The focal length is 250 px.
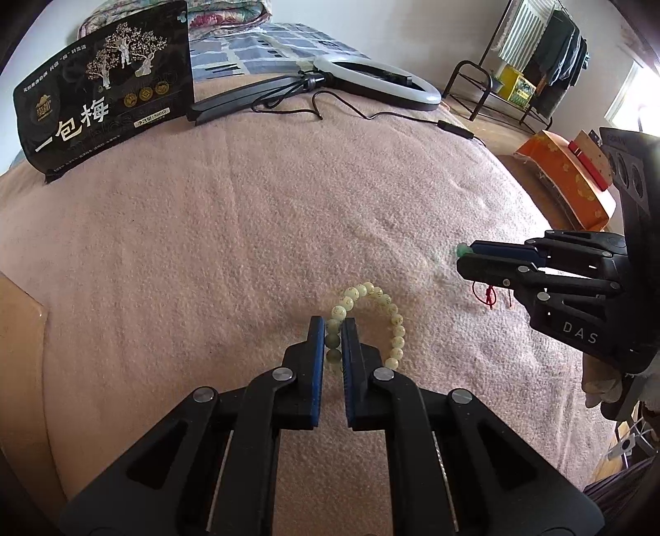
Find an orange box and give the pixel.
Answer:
(565,177)

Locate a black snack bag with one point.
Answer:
[107, 99]

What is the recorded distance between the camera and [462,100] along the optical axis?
60.63 inches

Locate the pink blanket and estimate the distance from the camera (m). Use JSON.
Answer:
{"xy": [248, 231], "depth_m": 0.170}

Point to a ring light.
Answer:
(371,85)

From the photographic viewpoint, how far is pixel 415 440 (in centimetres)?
5.1

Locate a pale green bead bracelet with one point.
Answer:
(384, 305)

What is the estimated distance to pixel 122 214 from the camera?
15.5 centimetres

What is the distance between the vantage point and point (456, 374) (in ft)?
0.475

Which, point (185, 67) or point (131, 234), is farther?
point (185, 67)

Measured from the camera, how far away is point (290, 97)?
0.959ft

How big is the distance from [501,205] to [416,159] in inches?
4.87

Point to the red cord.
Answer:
(489, 295)

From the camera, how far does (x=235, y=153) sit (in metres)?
0.211

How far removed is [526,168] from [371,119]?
1514mm

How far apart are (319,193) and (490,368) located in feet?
0.637

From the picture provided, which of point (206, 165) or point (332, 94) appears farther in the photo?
point (332, 94)

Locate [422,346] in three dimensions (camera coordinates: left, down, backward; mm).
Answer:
(-59, 56, -151)

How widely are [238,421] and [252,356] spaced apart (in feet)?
0.249

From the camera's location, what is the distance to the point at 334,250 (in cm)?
17.6

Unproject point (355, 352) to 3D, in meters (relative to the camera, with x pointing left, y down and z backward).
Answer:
(-0.009, 0.036, -0.094)

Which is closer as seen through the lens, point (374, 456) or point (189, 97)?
point (374, 456)

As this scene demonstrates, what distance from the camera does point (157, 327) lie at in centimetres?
12.3
